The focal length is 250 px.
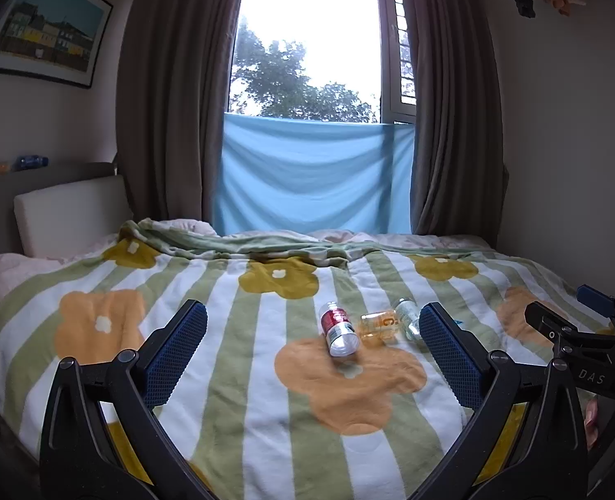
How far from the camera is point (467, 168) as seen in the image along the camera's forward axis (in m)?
1.122

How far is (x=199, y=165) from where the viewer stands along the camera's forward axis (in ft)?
3.488

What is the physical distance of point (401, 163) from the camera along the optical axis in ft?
4.245

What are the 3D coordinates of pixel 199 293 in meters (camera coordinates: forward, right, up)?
(0.655, -0.303, -0.124)

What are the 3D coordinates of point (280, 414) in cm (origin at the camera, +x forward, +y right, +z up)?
(35.1, -4.6, -27.1)

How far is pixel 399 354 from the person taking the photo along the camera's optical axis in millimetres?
479

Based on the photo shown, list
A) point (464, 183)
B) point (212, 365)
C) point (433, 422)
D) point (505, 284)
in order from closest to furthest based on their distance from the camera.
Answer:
point (433, 422) → point (212, 365) → point (505, 284) → point (464, 183)

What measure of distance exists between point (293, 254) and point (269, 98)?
0.907 metres

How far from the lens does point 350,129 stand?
1.218 meters

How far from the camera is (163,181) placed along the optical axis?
3.464 feet

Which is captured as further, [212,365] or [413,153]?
[413,153]

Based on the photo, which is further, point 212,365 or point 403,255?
point 403,255

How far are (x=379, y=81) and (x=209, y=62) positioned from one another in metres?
0.956

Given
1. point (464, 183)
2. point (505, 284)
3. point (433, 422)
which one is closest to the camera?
point (433, 422)

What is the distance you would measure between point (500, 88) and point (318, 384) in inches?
64.00

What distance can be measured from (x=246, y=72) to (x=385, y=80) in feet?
2.624

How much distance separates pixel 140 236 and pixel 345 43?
147.0 cm

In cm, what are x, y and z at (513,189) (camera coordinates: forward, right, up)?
(98.3, 109.7, 30.1)

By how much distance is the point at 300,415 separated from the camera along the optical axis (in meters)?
0.352

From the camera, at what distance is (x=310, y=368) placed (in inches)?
18.13

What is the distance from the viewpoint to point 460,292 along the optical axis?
2.110 feet

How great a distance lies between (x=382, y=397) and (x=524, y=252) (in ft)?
3.713
